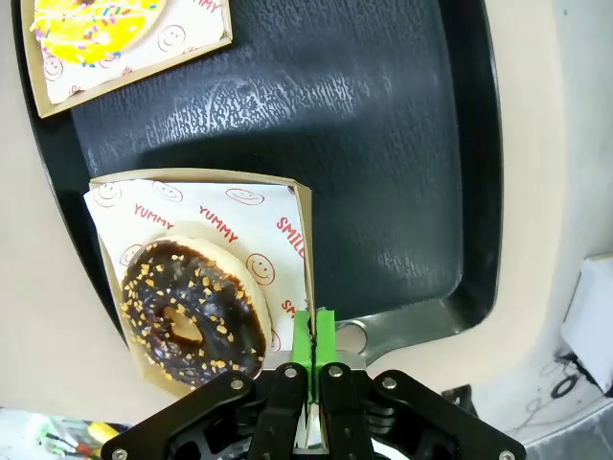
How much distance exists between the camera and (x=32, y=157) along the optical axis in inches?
7.89

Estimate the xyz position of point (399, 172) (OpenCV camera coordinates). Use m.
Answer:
(0.057, -0.042, 0.215)

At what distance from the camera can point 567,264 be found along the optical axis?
133.1cm

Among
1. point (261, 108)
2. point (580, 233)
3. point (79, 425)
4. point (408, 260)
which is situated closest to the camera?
point (261, 108)

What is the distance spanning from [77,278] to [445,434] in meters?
0.29

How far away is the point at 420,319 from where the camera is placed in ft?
0.84

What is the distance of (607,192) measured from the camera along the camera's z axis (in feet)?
3.84

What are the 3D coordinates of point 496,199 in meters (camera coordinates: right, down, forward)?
(0.118, -0.024, 0.200)

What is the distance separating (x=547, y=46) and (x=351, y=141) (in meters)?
0.17

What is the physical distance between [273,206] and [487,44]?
15.1cm

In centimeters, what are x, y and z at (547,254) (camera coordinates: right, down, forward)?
(20.6, 1.5, 25.5)

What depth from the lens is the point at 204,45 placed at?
16.5cm

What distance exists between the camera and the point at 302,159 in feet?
0.69

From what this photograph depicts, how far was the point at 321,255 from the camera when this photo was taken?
238 millimetres

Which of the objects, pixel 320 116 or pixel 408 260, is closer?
pixel 320 116

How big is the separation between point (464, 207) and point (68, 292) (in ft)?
1.08

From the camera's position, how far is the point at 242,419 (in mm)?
94

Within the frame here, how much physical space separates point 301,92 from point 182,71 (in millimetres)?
73

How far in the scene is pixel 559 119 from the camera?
0.20m

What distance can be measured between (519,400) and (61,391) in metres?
2.36

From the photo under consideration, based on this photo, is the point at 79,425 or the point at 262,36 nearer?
the point at 262,36

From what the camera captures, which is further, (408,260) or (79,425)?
(79,425)

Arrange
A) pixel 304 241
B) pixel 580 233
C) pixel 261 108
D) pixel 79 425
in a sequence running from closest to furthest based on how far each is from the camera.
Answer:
pixel 304 241 → pixel 261 108 → pixel 79 425 → pixel 580 233
